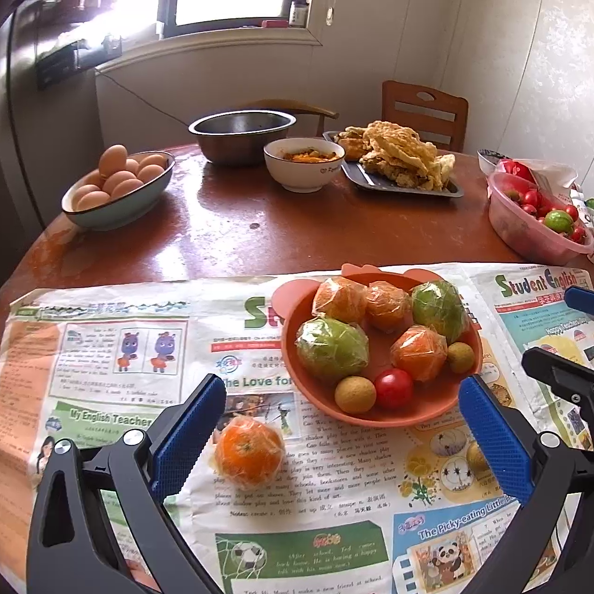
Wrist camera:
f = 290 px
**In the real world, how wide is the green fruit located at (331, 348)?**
My estimate is 49 mm.

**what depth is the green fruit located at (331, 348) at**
181 mm or so.

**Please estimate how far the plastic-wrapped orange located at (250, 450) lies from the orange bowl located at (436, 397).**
Looks like 134 mm.

